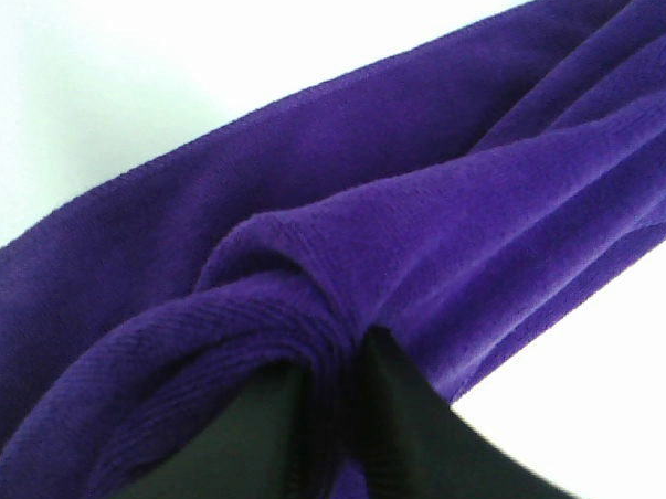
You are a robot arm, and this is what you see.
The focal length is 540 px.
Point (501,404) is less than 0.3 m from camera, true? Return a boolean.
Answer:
true
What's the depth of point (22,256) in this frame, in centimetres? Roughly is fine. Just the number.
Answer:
16
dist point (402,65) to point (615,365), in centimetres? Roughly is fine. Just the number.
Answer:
14
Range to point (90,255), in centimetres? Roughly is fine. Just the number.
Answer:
17
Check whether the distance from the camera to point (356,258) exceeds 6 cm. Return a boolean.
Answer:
true
